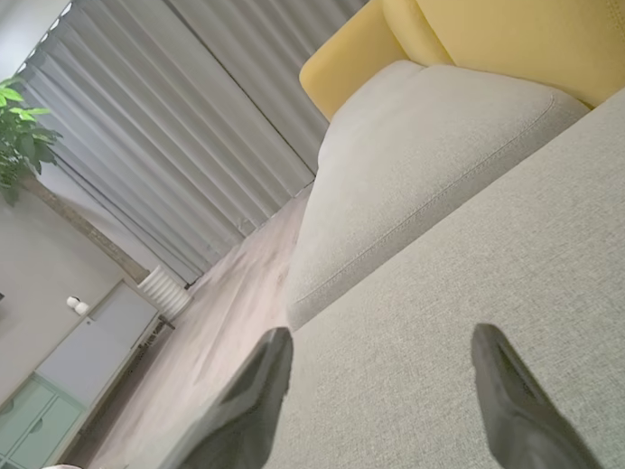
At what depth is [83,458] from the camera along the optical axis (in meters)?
2.42

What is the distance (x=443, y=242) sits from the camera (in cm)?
39.6

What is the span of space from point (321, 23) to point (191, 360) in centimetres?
267.6

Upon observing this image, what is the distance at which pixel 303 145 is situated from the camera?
3975 millimetres

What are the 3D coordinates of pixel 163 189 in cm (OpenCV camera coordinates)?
(-128.0, -37.4, 421.3)

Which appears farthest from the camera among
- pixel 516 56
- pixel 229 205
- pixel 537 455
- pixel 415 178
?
pixel 229 205

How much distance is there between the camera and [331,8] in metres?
3.60

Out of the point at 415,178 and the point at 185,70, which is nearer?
the point at 415,178

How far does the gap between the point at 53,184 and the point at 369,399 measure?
422.0 cm

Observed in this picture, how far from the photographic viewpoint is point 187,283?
4538mm

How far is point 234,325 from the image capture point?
2.26 metres

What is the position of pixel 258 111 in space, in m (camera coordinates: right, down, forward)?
(-0.418, -0.981, 3.911)

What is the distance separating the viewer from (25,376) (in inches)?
91.27

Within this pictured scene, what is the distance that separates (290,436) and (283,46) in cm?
375.5

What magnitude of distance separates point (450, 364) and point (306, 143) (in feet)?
12.49

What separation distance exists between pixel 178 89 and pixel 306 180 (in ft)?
3.96

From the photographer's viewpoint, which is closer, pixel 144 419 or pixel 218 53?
pixel 144 419

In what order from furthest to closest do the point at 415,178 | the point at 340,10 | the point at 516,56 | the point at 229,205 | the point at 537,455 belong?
the point at 229,205 > the point at 340,10 > the point at 516,56 > the point at 415,178 > the point at 537,455

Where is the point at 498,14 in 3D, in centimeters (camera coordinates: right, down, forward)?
(32.1, -38.0, 79.1)

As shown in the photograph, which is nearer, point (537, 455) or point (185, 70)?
point (537, 455)

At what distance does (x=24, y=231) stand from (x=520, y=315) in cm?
390.7

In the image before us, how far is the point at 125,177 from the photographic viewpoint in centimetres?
419.8

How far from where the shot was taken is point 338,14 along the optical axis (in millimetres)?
3611
